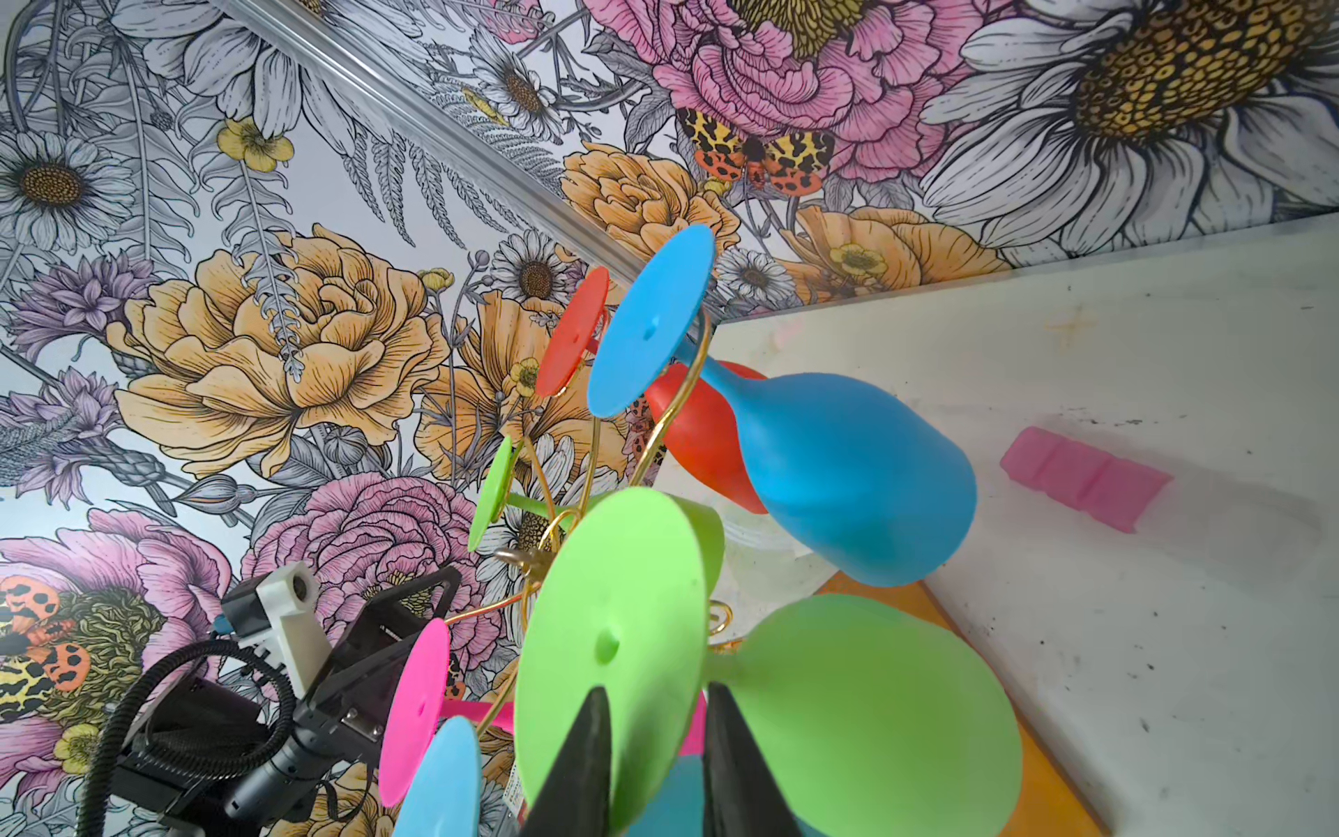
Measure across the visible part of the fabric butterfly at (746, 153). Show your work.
Physical size: about 13.8 cm
Edge pixels: (695, 144), (826, 168)
Apparent size = sqrt((826 - 695)^2 + (168 - 144)^2) = 133 px
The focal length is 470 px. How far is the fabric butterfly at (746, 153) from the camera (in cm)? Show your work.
Distance from the camera = focal length * physical size / apparent size = 470 * 13.8 / 133 = 48.8 cm
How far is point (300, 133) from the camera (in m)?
0.599
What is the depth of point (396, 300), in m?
0.664
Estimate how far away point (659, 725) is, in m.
0.096
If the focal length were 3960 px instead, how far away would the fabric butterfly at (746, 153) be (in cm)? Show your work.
Distance from the camera = focal length * physical size / apparent size = 3960 * 13.8 / 133 = 410.9 cm
